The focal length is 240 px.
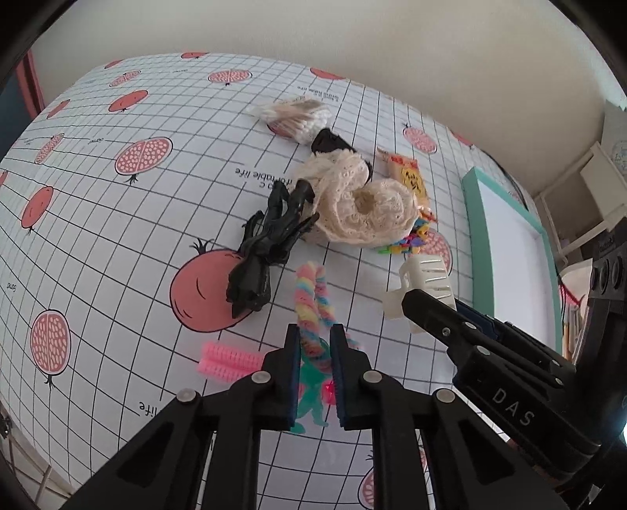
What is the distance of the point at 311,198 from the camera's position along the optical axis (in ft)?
0.569

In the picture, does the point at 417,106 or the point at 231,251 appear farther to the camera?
the point at 417,106

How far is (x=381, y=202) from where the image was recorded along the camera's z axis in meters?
0.173

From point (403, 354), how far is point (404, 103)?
43.1cm

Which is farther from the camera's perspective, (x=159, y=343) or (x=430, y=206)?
(x=430, y=206)

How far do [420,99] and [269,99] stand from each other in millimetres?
352

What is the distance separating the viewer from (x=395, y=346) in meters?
0.180

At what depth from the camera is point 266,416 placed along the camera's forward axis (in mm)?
67

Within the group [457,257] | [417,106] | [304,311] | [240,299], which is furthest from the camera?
[417,106]

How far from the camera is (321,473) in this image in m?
0.130

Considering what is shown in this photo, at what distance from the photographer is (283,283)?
0.587 ft

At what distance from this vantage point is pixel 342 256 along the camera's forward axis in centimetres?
19.9

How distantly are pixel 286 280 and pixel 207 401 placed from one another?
0.390 feet

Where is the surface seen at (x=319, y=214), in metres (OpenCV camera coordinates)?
(0.005, -0.041, 0.175)

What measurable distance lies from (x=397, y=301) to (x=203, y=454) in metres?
0.155

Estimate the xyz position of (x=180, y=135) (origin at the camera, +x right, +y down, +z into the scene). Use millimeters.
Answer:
(-149, -152, 211)

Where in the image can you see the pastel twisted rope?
(314, 306)

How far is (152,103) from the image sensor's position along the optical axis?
0.226 meters
